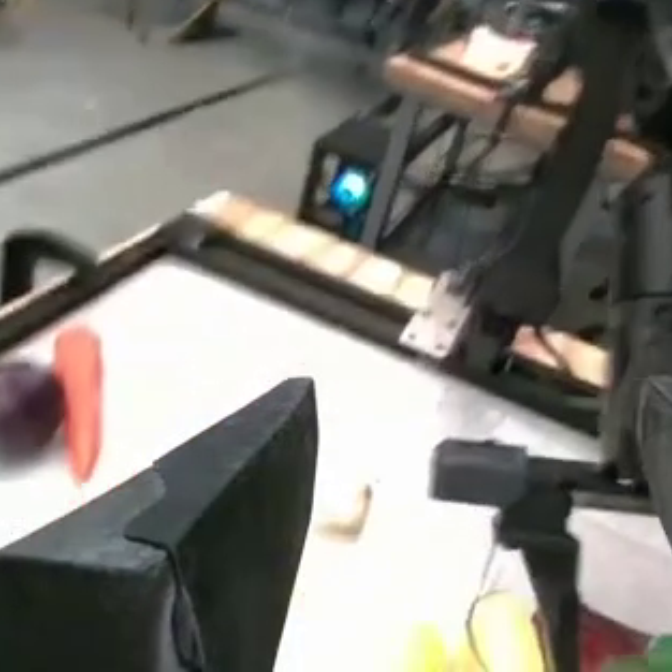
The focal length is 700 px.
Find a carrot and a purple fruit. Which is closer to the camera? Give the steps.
Carrot: at (76, 340), depth ~ 56.1 cm
Purple fruit: at (13, 396), depth ~ 47.0 cm
Compare the depths: 47.0 < 56.1
Closer: purple fruit
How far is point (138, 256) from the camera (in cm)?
72.7
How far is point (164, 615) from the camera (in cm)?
5.8
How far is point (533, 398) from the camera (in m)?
0.725
